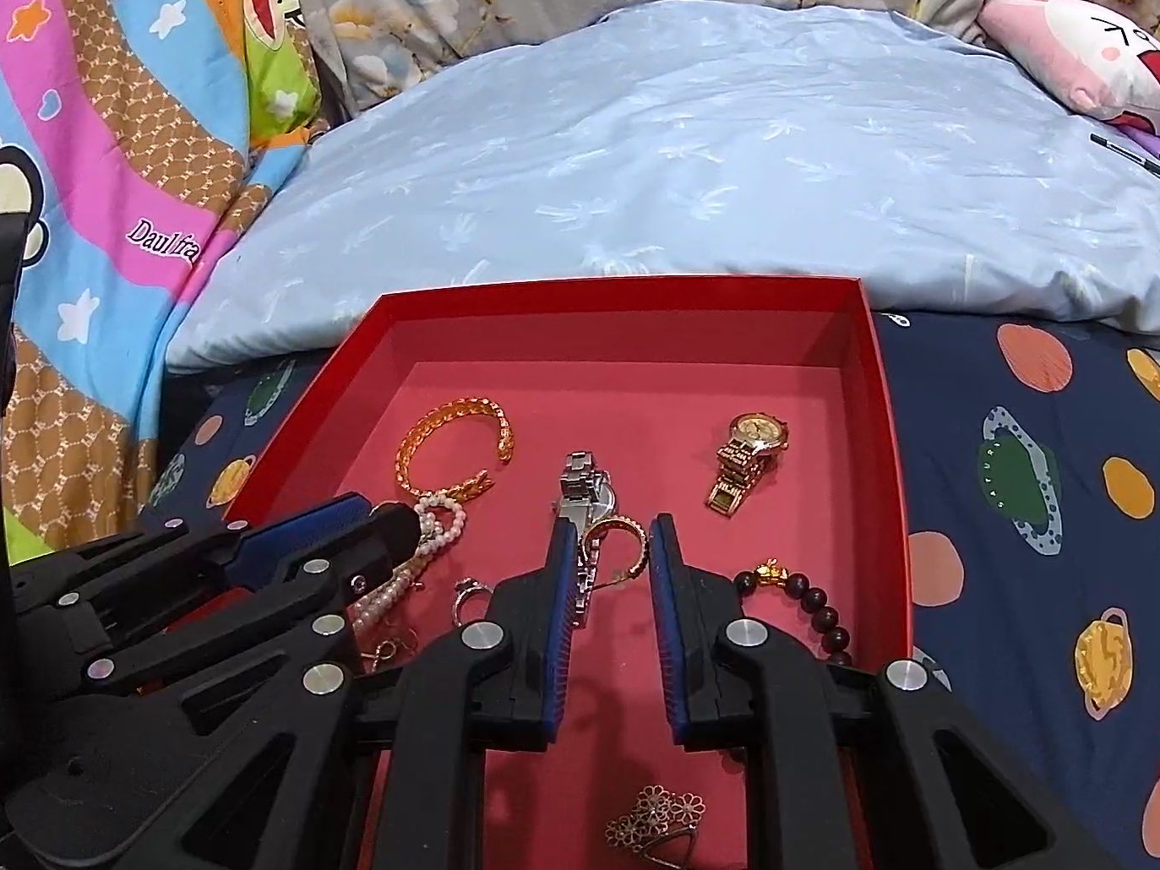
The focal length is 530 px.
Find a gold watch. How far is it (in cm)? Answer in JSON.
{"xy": [747, 460], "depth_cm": 18.3}
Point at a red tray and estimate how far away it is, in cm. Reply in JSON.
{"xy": [886, 431], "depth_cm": 14.3}
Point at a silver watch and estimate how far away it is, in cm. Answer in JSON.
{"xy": [582, 486], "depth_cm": 19.2}
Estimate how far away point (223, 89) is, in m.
0.468
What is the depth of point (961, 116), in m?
0.383
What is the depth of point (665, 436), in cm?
21.9
